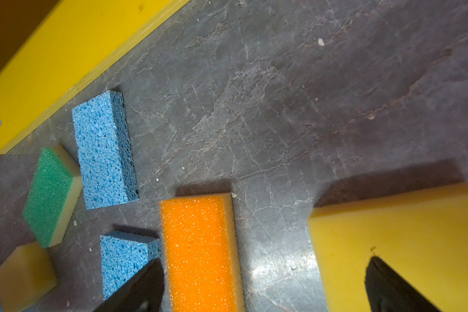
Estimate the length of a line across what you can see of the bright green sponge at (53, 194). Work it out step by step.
Physical size ≈ 12.4 cm
Edge pixels: (39, 244), (66, 151)
Apparent size = sqrt((66 - 39)^2 + (244 - 151)^2) = 97 px
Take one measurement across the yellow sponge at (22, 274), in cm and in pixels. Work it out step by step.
Physical size ≈ 7.7 cm
Edge pixels: (14, 249), (32, 303)
Apparent size = sqrt((32 - 14)^2 + (303 - 249)^2) = 57 px
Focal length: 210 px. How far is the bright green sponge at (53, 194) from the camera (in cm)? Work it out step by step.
Depth = focal length * physical size / apparent size = 210 * 12.4 / 97 = 26.8 cm
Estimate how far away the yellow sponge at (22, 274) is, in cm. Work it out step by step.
Depth = focal length * physical size / apparent size = 210 * 7.7 / 57 = 28.4 cm
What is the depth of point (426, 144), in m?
0.14
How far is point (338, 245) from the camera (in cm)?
13.3
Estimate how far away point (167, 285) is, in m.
0.23
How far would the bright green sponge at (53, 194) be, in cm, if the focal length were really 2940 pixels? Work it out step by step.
Depth = focal length * physical size / apparent size = 2940 * 12.4 / 97 = 375.8 cm
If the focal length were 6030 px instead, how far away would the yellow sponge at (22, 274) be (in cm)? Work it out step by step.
Depth = focal length * physical size / apparent size = 6030 * 7.7 / 57 = 814.6 cm
